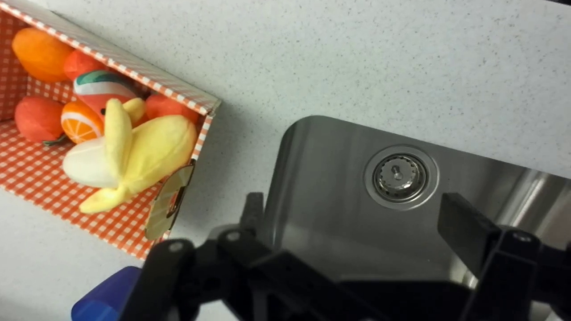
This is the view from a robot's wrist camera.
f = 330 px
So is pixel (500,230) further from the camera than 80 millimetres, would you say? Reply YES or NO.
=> YES
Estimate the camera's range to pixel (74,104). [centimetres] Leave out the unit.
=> 36.0
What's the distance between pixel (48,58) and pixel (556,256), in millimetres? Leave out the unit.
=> 431
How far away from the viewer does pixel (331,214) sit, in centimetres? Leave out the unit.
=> 57.9
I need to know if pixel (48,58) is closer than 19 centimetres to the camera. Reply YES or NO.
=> NO
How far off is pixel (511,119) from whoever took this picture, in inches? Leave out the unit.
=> 13.0
